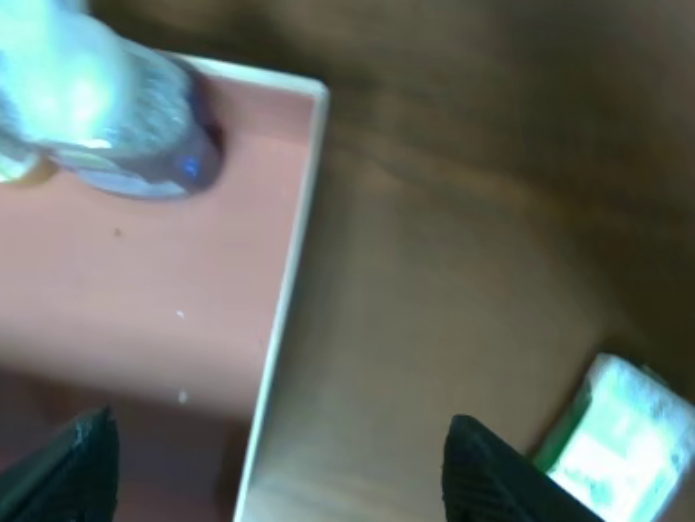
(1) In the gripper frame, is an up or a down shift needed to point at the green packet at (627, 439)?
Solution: down
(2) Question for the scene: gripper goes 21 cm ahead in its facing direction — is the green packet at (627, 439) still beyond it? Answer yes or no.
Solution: No.
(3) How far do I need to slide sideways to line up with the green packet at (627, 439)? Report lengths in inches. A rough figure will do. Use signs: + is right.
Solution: 7
